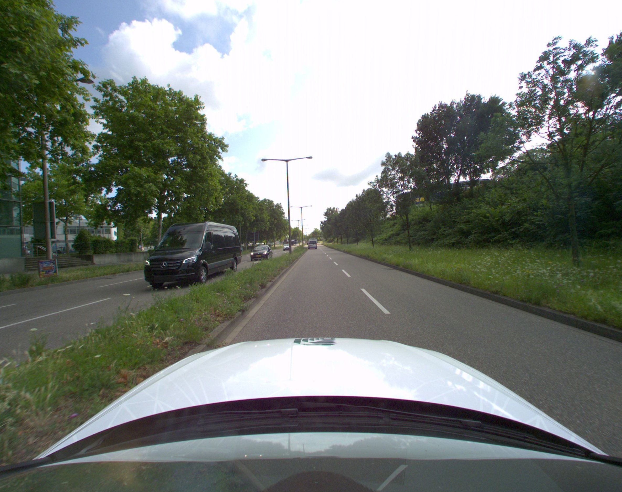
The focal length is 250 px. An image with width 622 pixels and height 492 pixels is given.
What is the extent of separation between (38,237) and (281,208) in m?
59.8

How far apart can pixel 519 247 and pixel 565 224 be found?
217 centimetres

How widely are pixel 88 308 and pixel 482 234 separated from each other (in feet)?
65.1

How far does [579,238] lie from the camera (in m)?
11.5

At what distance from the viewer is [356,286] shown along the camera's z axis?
8.78 metres

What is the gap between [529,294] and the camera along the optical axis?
5.81 metres

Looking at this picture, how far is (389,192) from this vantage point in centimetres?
2238

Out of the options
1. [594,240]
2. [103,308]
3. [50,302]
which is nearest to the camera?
[103,308]

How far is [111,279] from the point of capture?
14.7 metres

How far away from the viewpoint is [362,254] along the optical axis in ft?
83.9

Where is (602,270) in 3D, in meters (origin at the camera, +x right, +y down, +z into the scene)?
(8.35, 0.69, 7.29)

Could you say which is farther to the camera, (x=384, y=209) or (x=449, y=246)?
(x=384, y=209)

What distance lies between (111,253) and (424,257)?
33.4 m

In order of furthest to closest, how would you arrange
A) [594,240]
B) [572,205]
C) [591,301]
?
[572,205], [594,240], [591,301]

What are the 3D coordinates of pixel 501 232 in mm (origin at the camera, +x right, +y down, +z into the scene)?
(11886, -825, 15815)

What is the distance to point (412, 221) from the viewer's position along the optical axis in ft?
110

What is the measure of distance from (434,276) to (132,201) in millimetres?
24761

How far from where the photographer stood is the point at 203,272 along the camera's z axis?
10.9 metres

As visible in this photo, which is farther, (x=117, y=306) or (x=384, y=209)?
(x=384, y=209)

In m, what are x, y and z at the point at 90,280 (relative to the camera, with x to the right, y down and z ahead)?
(-12.26, 1.87, 14.20)

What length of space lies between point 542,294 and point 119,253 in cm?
3792

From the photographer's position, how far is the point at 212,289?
6707 mm

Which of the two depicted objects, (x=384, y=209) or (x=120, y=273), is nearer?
(x=120, y=273)
